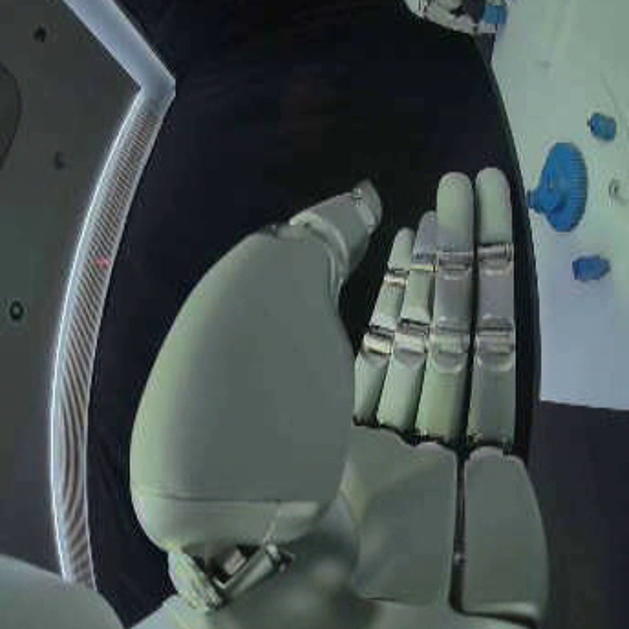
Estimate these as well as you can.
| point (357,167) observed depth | 61.4 cm. |
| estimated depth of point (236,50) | 96.6 cm. |
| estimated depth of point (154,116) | 111.2 cm. |
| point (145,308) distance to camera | 86.3 cm. |
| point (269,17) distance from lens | 86.9 cm. |
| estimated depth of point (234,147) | 81.1 cm. |
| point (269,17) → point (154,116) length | 81.7 cm. |
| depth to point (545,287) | 17.9 cm. |
